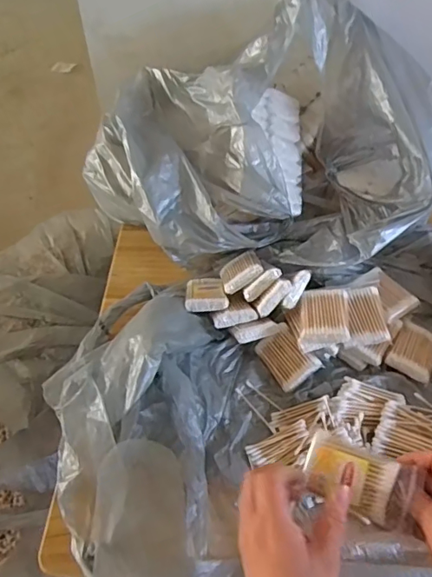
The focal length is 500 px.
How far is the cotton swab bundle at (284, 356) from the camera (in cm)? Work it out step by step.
Edge pixels: (263, 339), (299, 386)
True size ≈ 7.5 cm
Apparent size = sqrt((299 - 263)^2 + (386 - 339)^2) = 59 px
Depth = focal length * true size / apparent size = 500 * 7.5 / 59 = 63.6 cm
